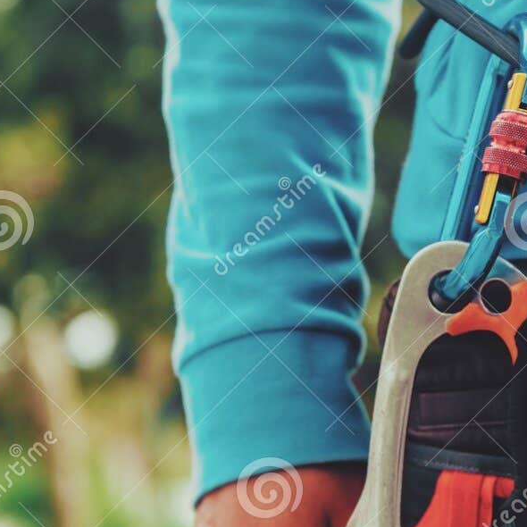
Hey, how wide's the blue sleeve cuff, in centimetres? about 7.2 cm
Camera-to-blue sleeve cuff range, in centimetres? about 85.2 cm
